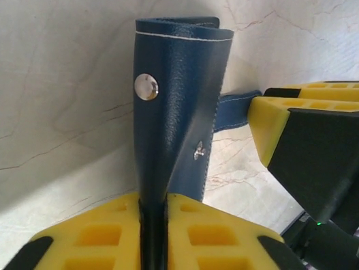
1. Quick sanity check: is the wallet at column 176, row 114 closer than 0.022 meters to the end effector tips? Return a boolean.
False
